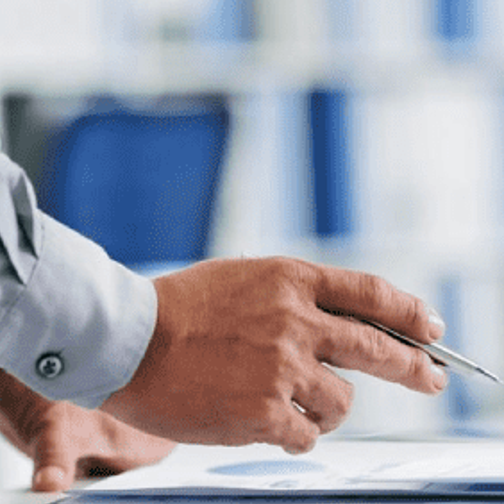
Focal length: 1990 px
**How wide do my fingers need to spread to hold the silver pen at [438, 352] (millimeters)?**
roughly 9 millimeters

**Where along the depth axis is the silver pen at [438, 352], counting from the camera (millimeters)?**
It's about 981 millimeters away.

